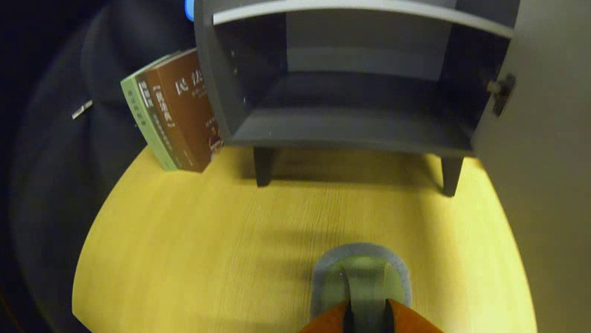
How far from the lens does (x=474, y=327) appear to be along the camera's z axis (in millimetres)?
169

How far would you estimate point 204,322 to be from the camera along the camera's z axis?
0.805ft

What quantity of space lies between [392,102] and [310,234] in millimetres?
272

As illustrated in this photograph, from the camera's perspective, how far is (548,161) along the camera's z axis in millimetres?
119

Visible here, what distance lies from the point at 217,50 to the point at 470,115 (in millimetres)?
339

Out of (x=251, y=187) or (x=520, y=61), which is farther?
(x=251, y=187)

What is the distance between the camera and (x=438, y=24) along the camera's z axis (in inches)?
14.30

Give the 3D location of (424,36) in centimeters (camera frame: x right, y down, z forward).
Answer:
(23.6, -33.1, 40.0)

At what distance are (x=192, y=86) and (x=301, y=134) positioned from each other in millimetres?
252

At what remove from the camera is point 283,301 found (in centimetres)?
25.5

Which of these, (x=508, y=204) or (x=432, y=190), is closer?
(x=508, y=204)

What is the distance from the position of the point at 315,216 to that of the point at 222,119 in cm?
19.9

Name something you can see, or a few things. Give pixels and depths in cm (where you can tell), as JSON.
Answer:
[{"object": "desk", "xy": [184, 259], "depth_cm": 32.3}, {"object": "cup", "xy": [361, 278]}]

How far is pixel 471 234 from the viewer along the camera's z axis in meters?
0.269

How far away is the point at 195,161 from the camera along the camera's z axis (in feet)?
1.473

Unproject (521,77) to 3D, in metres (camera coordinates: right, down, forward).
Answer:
(0.204, -0.117, 0.147)

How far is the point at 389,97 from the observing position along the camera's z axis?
15.21 inches

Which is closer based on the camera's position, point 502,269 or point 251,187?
point 502,269
